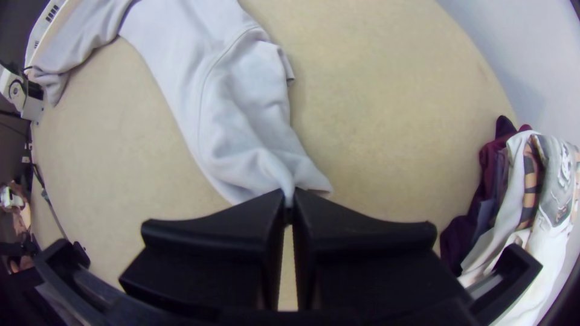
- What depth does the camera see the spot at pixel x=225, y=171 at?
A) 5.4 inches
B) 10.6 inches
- A)
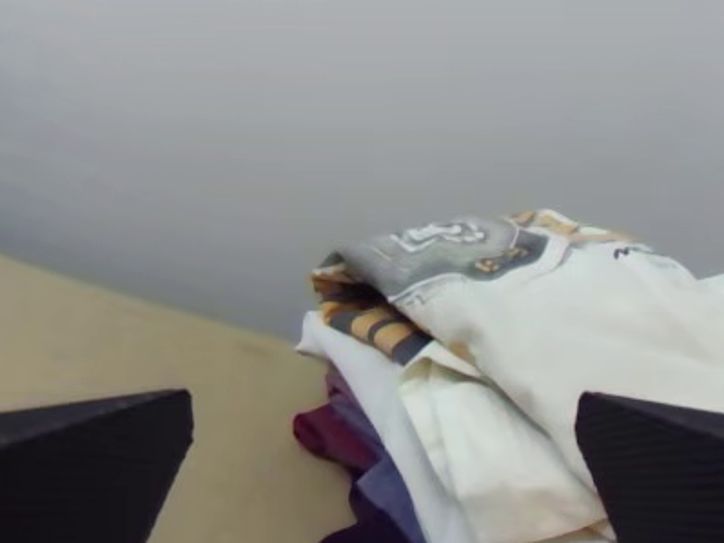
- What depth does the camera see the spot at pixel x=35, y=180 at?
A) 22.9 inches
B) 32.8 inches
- A)
